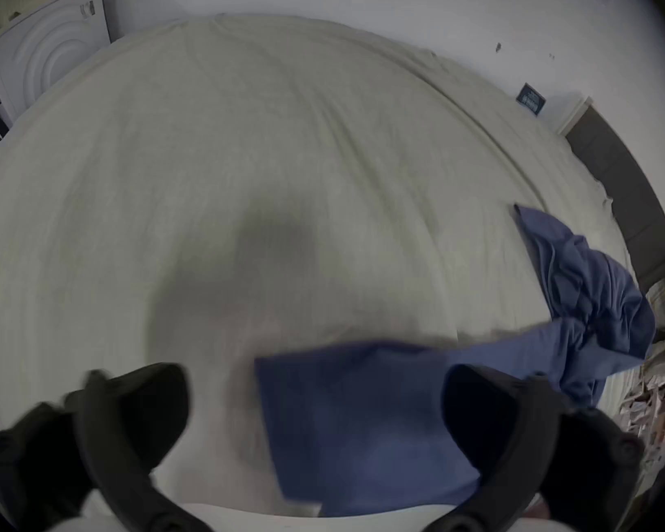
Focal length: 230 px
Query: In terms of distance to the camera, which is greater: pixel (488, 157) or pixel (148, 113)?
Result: pixel (488, 157)
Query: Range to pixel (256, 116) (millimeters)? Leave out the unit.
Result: 167
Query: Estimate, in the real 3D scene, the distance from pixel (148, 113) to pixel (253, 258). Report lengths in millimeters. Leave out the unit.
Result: 201
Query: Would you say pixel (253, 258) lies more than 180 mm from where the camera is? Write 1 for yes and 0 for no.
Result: 0
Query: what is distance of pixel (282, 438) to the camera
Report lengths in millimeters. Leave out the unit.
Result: 94
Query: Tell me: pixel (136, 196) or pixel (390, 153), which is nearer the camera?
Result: pixel (136, 196)
